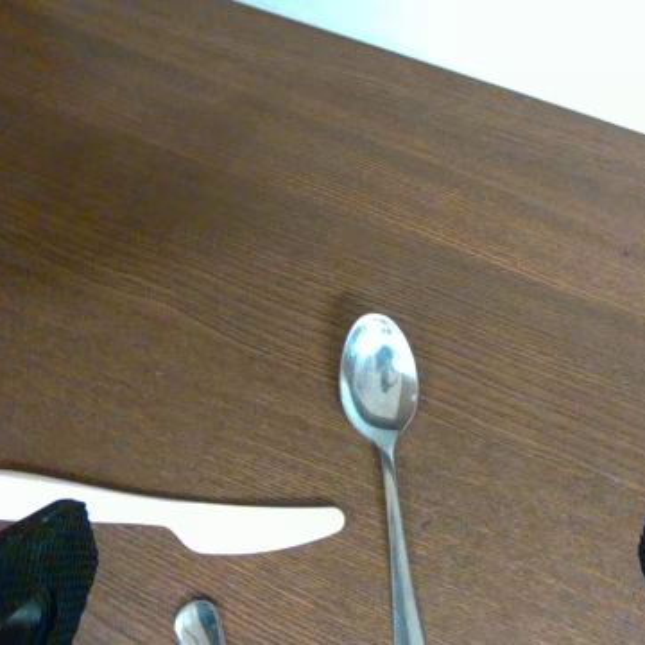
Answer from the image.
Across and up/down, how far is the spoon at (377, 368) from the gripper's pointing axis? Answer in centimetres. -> right: 0.2 cm, down: 7.8 cm
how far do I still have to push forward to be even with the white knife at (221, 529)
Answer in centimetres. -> around 13.4 cm
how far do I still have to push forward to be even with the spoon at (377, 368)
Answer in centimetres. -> around 18.5 cm
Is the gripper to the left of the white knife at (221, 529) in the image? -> nope
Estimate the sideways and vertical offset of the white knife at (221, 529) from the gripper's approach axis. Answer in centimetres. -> left: 7.2 cm, down: 13.7 cm
